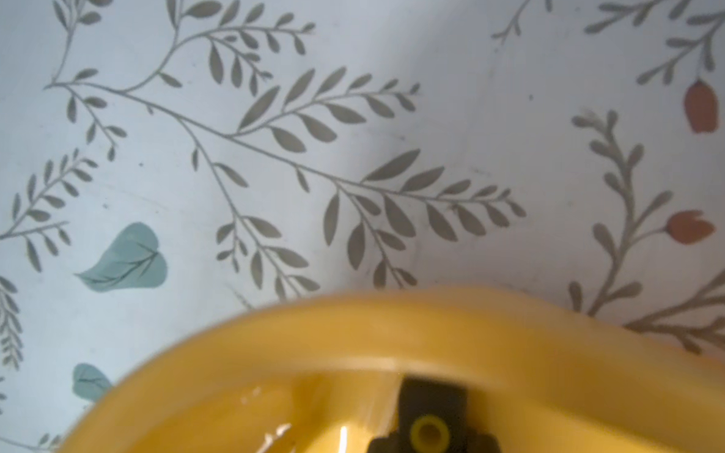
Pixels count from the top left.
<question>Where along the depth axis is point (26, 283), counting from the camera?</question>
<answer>5.8 in</answer>
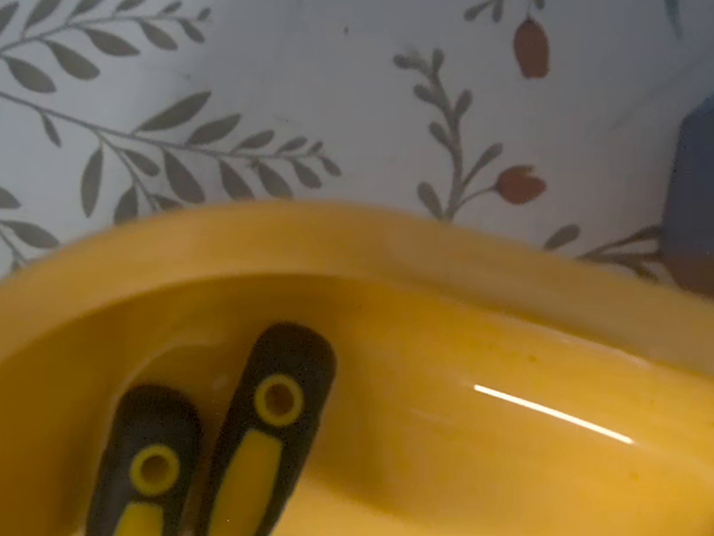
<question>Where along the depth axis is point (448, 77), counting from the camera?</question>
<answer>4.6 in</answer>
